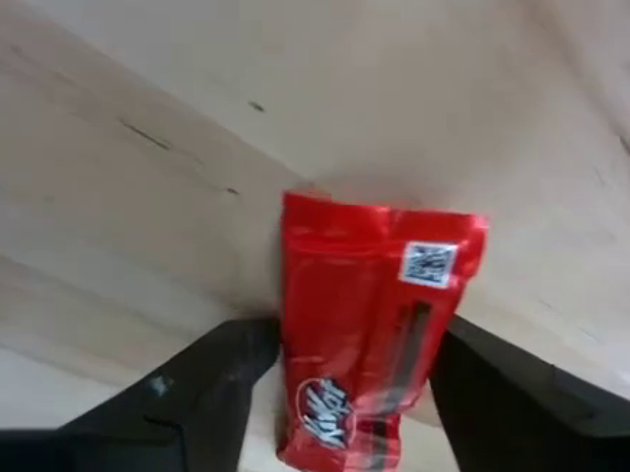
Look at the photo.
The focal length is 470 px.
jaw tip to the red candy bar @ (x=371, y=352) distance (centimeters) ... 2.0
